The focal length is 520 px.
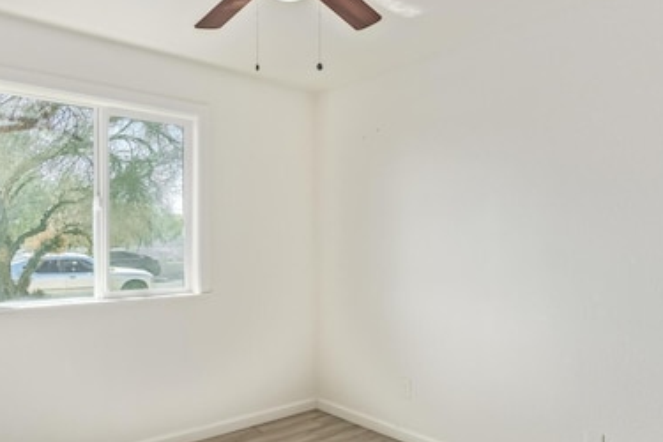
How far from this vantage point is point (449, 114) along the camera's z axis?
10.5ft

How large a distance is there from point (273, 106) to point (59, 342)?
2132 mm

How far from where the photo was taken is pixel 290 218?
12.8 feet

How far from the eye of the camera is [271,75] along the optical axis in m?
3.64

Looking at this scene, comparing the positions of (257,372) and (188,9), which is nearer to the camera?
(188,9)

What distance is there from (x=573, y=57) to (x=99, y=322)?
2905 millimetres

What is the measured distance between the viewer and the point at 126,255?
3.13 metres

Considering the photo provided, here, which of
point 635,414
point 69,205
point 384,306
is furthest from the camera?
point 384,306

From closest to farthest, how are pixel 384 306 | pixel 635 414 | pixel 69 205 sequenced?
pixel 635 414, pixel 69 205, pixel 384 306

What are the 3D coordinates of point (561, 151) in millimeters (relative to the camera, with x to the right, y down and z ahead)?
(1149, -345, 2684)

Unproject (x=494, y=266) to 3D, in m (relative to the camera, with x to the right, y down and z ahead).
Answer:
(0.91, 0.26, 2.94)

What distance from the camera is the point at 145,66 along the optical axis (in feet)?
10.4

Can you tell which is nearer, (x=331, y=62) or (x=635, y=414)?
(x=635, y=414)

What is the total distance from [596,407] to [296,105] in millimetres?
2766

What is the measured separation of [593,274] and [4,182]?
9.98 ft

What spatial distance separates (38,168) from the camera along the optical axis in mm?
2817

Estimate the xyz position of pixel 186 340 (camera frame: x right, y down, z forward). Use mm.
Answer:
(-947, 780, 3288)

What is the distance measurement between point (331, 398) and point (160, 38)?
2753mm

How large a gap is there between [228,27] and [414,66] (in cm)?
122

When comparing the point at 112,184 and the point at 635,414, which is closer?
the point at 635,414

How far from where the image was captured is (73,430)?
2.79 meters

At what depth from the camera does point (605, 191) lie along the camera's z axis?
2.53 metres

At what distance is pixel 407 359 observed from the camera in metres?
3.37
